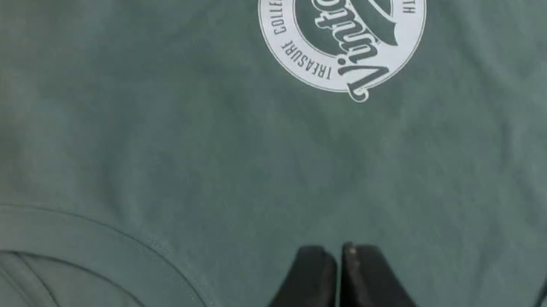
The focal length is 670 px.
> What's the distance from my viewpoint to pixel (125, 284)? Answer in a sentence.
The distance between the lens and pixel (125, 284) is 325 millimetres.
> Calculate the distance from pixel (326, 94) to pixel (236, 99). Answer in a sentence.
A straight line from pixel (326, 94) to pixel (236, 99) would be 44 millimetres long.
> What's the z-distance of pixel (44, 199) from the camera? Answer in a sentence.
The distance between the lens and pixel (44, 199) is 325 millimetres.
> Guess how far pixel (135, 282) is from the lens. Answer in a sentence.
From the viewpoint of this photo, pixel (135, 282) is 326 millimetres away.
